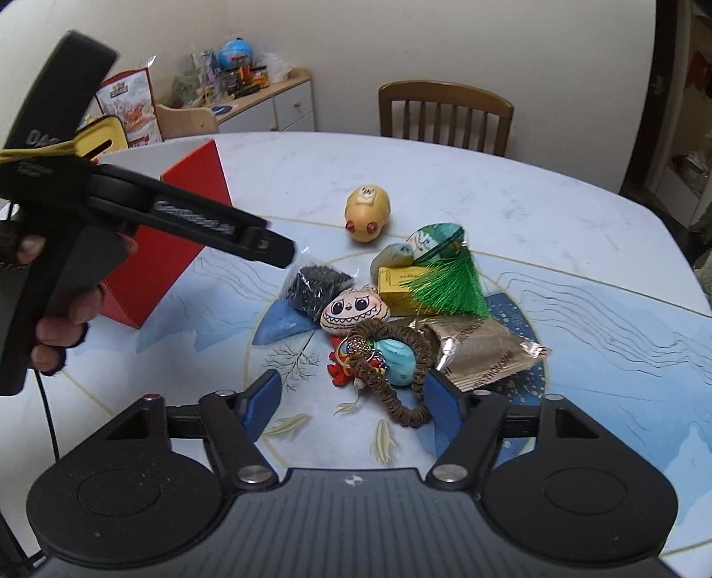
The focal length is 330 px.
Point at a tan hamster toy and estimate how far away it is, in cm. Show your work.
Pixel: (369, 213)
Opposite edges: (343, 214), (390, 214)
Span in pixels = 390 - 343 = 47 px
Physical span ~ 4.9 cm
Distance = focal length * physical span / span in pixels = 330 * 4.9 / 47 = 34.4 cm
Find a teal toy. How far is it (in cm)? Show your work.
Pixel: (401, 355)
Opposite edges: (390, 339), (407, 385)
Span in pixels = sqrt((407 - 390)**2 + (385 - 339)**2) = 49 px
Physical span ~ 3.5 cm
Distance = focal length * physical span / span in pixels = 330 * 3.5 / 49 = 23.6 cm
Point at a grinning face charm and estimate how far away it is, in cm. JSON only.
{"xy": [353, 309], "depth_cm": 24.5}
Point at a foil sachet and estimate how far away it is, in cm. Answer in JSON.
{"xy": [482, 351], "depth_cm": 20.7}
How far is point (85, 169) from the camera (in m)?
0.099
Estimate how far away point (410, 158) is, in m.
0.504
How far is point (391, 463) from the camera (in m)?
0.196
